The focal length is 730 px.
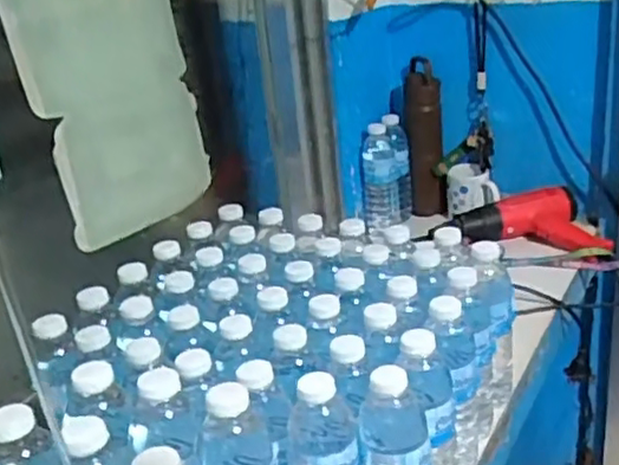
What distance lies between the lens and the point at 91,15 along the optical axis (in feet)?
2.93

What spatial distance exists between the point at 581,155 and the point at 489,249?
22.91 inches

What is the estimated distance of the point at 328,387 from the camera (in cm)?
60.1

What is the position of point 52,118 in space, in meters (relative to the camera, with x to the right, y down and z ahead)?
(-0.266, -0.117, 0.796)

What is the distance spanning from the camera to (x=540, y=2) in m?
1.17

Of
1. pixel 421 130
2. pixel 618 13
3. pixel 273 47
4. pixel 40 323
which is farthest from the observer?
pixel 421 130

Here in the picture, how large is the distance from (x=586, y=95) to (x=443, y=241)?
582mm

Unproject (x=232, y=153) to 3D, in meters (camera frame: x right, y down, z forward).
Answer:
(-0.139, -0.143, 1.359)

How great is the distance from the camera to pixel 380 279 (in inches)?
32.08

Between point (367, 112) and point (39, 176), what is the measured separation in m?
0.58

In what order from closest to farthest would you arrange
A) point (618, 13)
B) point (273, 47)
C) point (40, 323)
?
point (40, 323) < point (618, 13) < point (273, 47)

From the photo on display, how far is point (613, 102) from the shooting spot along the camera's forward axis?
1.24m

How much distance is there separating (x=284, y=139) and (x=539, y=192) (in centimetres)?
46.4

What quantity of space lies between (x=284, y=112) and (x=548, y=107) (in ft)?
1.55

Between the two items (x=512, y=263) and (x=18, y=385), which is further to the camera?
(x=512, y=263)

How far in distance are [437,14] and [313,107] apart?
26.9 cm

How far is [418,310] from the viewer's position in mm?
766

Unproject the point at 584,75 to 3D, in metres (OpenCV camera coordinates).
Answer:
(0.471, -0.269, 1.226)

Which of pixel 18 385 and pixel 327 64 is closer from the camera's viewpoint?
pixel 18 385

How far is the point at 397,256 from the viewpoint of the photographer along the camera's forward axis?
33.68 inches

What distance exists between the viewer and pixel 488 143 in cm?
129.1

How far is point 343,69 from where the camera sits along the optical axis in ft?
4.16
